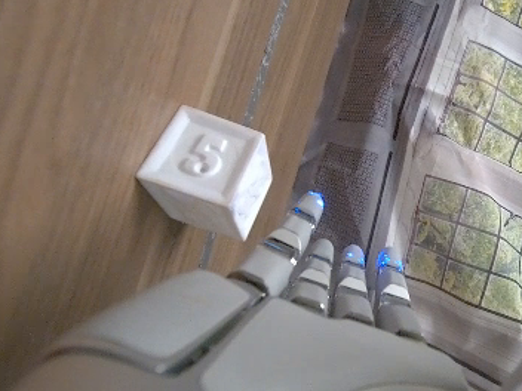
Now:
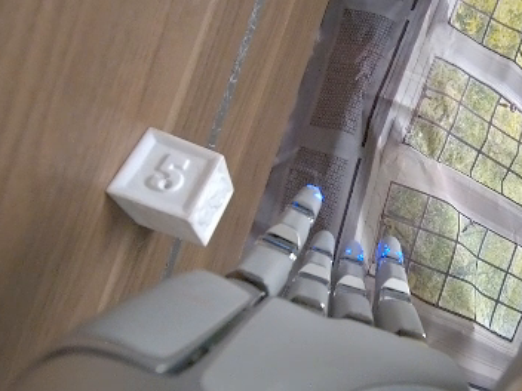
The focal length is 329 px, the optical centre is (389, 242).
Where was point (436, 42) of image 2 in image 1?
[469, 25]
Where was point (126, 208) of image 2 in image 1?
[158, 196]
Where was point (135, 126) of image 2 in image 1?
[166, 103]
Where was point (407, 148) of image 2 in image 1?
[441, 139]
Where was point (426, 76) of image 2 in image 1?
[459, 61]
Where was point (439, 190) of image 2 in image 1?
[478, 182]
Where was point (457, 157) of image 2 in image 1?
[495, 146]
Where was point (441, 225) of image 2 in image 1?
[481, 220]
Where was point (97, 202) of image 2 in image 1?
[126, 188]
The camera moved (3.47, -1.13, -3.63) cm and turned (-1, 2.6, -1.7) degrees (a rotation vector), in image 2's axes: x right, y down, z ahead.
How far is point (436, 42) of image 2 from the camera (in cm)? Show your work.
In image 1: (469, 25)
Lens distortion: small, but non-square pixels can throw off triangulation
Estimated depth ≈ 58.6 cm
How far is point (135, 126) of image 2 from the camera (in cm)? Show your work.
In image 1: (166, 103)
Lens distortion: small, but non-square pixels can throw off triangulation
Estimated depth ≈ 22.3 cm
